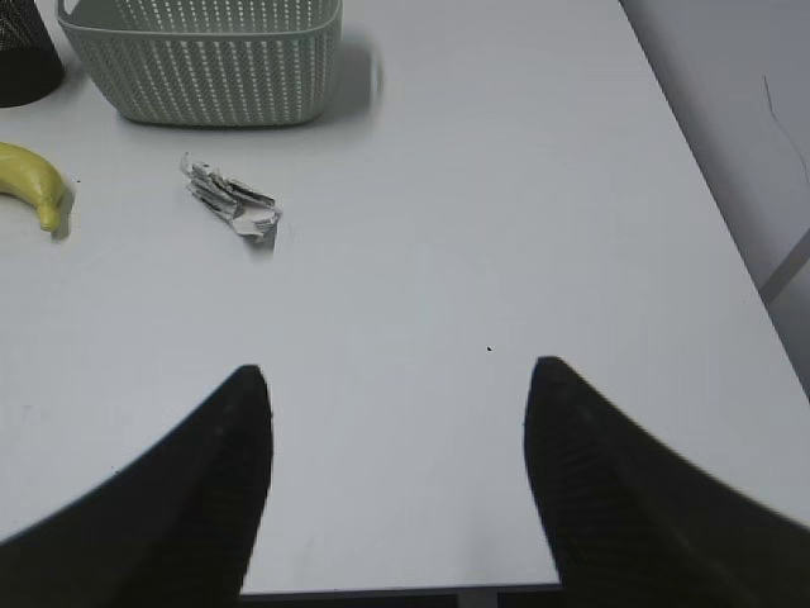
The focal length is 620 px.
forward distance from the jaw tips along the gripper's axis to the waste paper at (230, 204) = 0.325 m
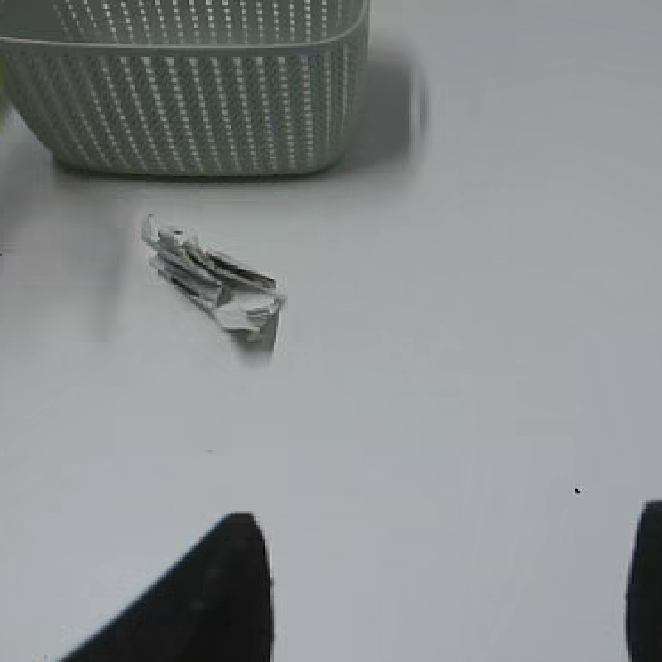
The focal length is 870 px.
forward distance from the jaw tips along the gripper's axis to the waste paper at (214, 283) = 0.323 m
